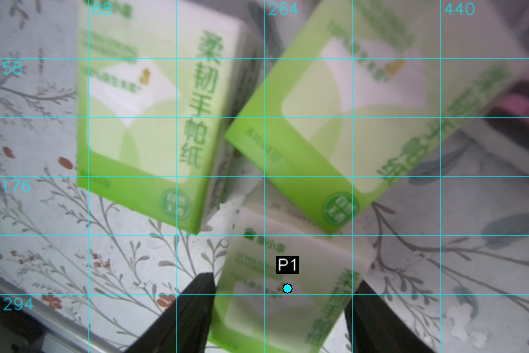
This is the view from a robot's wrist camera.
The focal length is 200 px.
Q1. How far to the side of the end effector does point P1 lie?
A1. 0.004 m to the right.

